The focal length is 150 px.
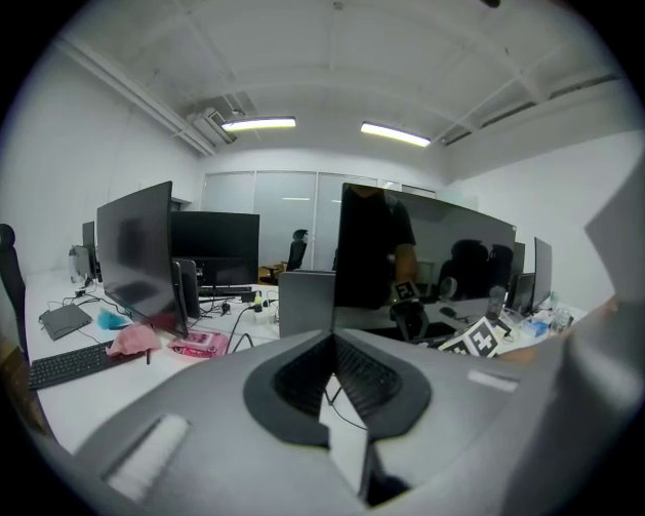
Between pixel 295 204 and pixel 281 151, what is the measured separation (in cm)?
113.4

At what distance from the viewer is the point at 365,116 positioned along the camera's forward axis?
2355mm

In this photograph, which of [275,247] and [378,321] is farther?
[275,247]

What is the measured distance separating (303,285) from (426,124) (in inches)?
154.79

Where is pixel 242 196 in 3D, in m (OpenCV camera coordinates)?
(-1.539, -1.175, 2.663)

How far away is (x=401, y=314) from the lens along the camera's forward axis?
1.071ft

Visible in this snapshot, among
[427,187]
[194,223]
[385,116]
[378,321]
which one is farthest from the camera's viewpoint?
[427,187]

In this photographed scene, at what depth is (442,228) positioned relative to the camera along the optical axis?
11.85 inches

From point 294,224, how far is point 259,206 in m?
0.748

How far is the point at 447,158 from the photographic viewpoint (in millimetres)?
2663

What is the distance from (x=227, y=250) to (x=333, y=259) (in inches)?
89.21

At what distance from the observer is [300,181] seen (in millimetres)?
2670

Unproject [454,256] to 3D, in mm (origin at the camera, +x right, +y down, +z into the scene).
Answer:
(330, -1, 314)

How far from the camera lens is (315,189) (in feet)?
8.846

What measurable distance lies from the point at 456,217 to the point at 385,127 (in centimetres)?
242.5

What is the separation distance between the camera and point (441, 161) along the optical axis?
2.680 meters

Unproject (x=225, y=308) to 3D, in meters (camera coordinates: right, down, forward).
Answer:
(-0.453, 0.235, 0.636)

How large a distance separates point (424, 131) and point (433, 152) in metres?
0.530

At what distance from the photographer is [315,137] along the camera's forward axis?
255.4 cm

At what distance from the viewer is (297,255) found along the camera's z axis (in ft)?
6.974

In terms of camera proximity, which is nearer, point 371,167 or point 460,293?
point 460,293

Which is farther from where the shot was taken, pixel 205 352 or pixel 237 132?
pixel 237 132

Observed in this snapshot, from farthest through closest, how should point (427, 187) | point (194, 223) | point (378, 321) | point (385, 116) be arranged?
point (427, 187), point (385, 116), point (194, 223), point (378, 321)
